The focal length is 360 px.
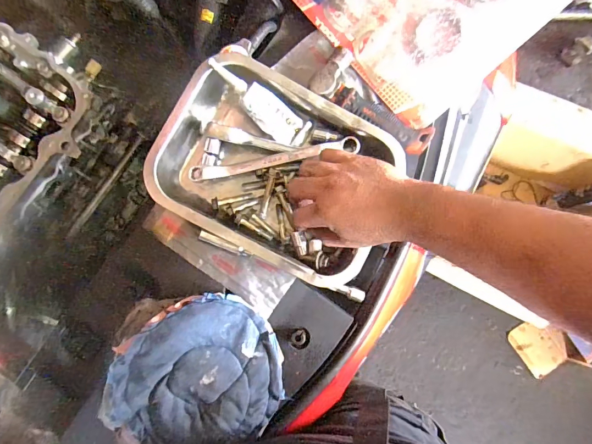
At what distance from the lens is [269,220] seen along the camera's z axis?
0.43 meters

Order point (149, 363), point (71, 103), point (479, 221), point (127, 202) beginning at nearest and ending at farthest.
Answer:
point (479, 221) < point (149, 363) < point (71, 103) < point (127, 202)

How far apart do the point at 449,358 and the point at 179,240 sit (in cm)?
111.1

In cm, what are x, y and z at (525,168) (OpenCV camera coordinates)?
(79.6, -18.6, 125.3)

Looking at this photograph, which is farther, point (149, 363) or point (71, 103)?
point (71, 103)

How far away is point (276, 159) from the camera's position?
41.4cm

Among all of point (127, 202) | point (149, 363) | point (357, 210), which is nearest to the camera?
point (357, 210)

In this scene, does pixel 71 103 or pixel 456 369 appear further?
pixel 456 369

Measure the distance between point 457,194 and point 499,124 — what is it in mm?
340

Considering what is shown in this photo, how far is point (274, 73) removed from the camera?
1.336ft

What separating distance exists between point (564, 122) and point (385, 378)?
3.260 feet

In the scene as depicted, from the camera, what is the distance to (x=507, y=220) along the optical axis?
11.16 inches

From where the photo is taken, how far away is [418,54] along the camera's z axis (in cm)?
41.3

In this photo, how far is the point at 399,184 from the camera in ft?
1.07

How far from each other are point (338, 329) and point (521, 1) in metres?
0.42

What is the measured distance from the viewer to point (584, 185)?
1.11 metres

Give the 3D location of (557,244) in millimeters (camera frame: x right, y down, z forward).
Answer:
(191, 16, 264)

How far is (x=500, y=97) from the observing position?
1.824 feet

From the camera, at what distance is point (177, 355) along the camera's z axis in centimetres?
39.9

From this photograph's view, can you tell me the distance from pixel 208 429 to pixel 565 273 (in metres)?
0.38

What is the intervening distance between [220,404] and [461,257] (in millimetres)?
300

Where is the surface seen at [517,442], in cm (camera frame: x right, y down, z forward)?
(69.3, 69.0, 113.2)

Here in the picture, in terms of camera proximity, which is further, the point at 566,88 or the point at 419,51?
the point at 566,88
